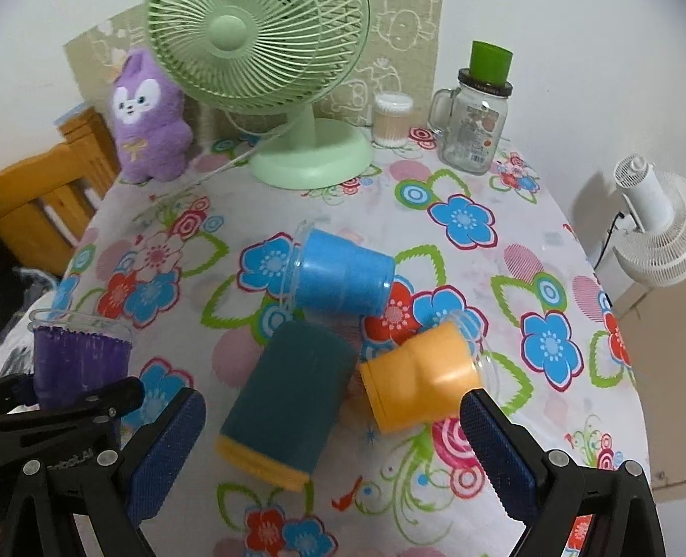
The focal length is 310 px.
- Next: the point at <473, 99> or the point at <294, 437>, which is closer to the camera?
- the point at <294, 437>
- Checking: how far is the point at <435, 362> from the point at <334, 304>?
- about 0.090 m
- What's the depth to the point at <170, 546>?
- about 0.147 m
- How far from the camera would you say the point at <334, 304> is?
- about 0.236 m
- From this vantage point, how far off is the point at <250, 524>?
- about 0.167 m
